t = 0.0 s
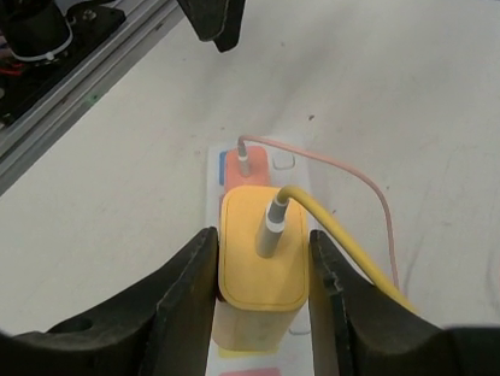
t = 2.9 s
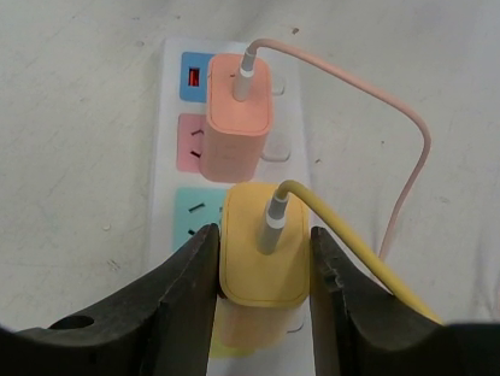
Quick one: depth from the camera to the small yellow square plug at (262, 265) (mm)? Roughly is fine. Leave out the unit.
137
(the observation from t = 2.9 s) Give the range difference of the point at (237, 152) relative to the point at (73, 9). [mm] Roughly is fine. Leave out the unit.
-100
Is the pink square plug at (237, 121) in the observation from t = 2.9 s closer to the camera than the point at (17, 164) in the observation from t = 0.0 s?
Yes
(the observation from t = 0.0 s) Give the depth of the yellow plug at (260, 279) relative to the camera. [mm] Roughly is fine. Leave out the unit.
135
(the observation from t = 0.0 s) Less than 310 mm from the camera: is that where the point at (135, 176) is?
No
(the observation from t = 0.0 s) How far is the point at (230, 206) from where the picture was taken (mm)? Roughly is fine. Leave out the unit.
148
